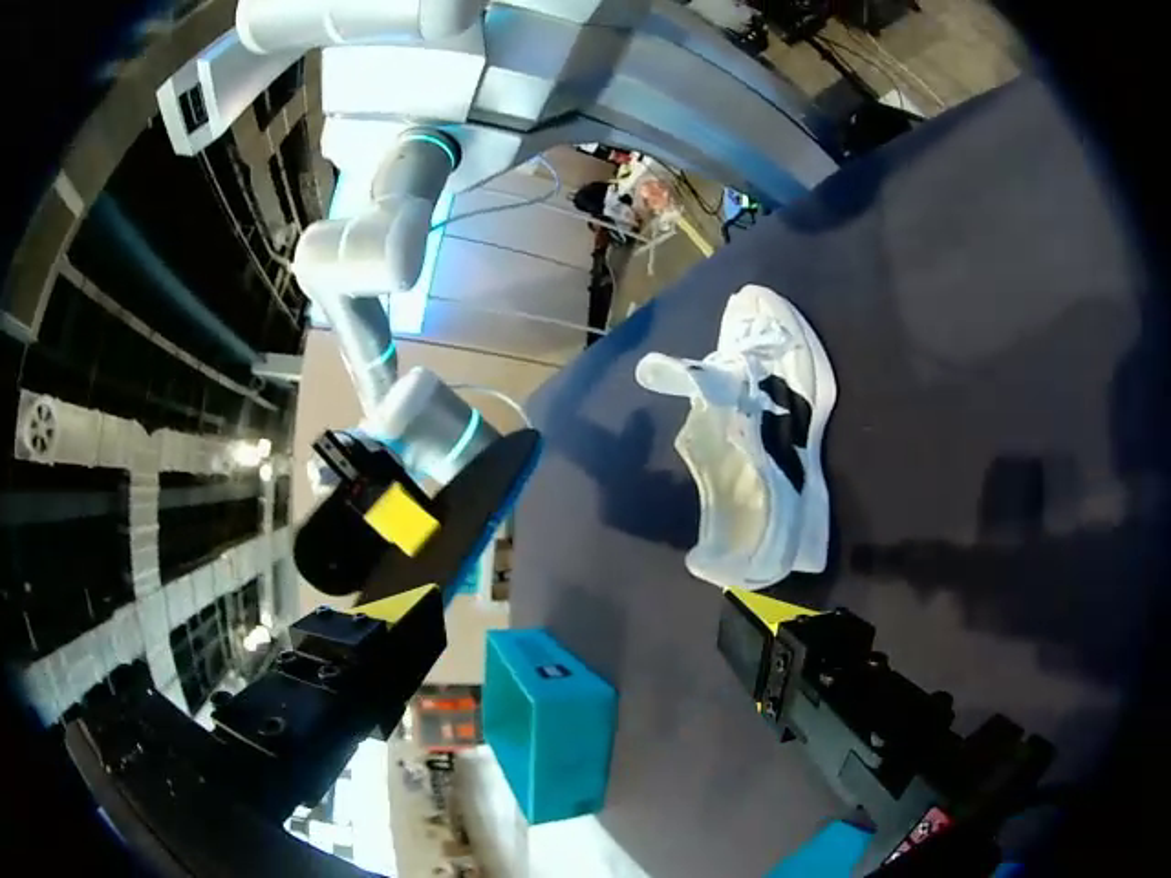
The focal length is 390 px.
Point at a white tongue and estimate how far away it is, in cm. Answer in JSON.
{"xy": [661, 379], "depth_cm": 29.5}
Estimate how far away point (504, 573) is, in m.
1.923
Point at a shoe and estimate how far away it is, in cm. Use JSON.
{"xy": [762, 394], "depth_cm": 28.7}
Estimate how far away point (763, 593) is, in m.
0.334
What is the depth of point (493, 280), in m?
2.300
